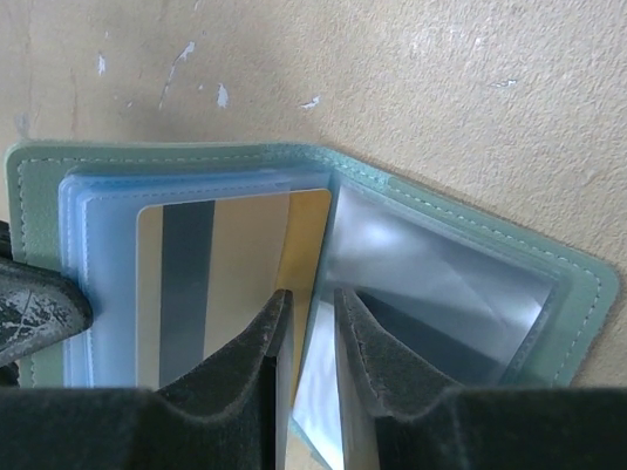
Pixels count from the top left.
Looking at the image, does the blue pockets at (100, 274) sit to the right of the end effector?

no

Looking at the image, does the credit card at (212, 274) sit to the right of the end effector?

no

What distance lies between the pale leaf at (317, 385) and the tips of the gripper? Reply in plain English.

It's 1.5 inches.

